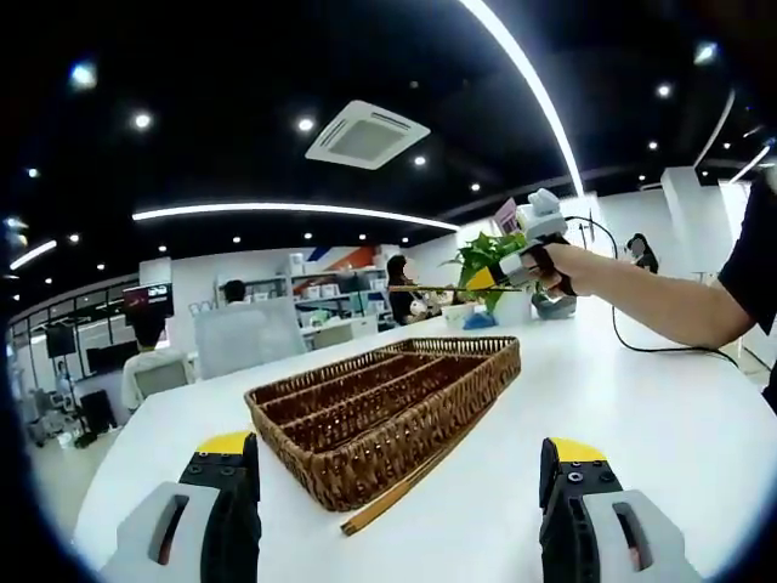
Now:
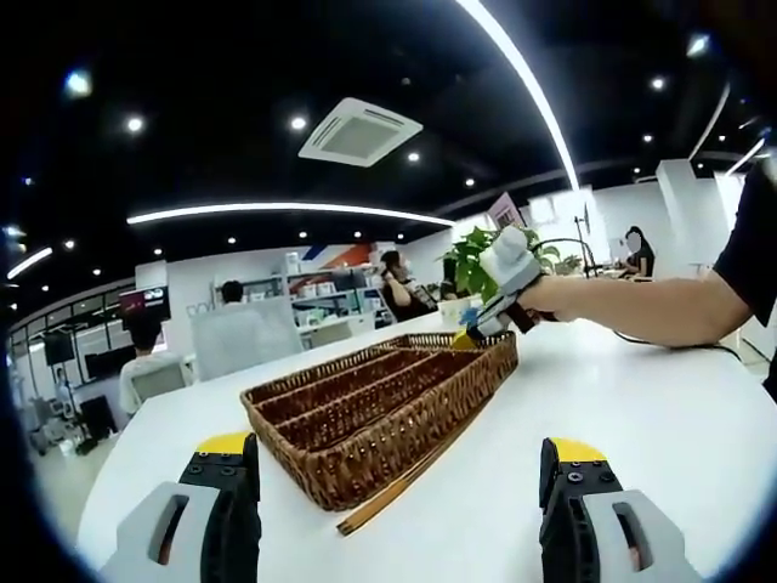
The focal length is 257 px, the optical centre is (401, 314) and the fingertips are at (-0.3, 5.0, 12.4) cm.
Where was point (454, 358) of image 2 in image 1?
[458, 364]
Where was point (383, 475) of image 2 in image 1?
[386, 477]
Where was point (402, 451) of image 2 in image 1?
[406, 454]
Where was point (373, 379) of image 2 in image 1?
[377, 382]
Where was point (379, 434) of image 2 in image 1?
[384, 436]
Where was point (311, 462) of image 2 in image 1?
[317, 463]
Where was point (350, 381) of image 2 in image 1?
[354, 384]
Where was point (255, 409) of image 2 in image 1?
[259, 410]
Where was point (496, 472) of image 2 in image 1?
[497, 475]
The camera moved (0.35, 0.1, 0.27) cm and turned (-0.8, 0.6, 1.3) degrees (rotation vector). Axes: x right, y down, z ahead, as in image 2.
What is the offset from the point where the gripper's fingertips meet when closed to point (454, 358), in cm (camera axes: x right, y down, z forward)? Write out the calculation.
In image 1: (458, 364)
Lens distortion: small
With the camera's turn undone = (458, 364) rotated by (0.8, -0.6, -1.3) degrees = (456, 359)
Shift in x = 456 - 454 = 2 px, too small to triangulate
Depth ≈ 34.3 cm
Right of the camera ≈ 7.2 cm
Down from the camera ≈ 6.1 cm
From the fingertips = (right, down, depth) - fingertips = (7.2, 6.1, 34.3) - (-0.3, 5.0, 12.4) = (7.5, 1.1, 21.9) cm
Is that point where the fingertips would close? no
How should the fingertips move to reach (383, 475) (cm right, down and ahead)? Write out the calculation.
In image 1: (386, 477)
Lens distortion: too large to triangulate
Depth ≈ 16.3 cm
Right of the camera ≈ -1.4 cm
Down from the camera ≈ 11.9 cm
From the fingertips = (right, down, depth) - fingertips = (-1.4, 11.9, 16.3) - (-0.3, 5.0, 12.4) = (-1.1, 6.9, 3.9) cm
Is that point where the fingertips would close? no
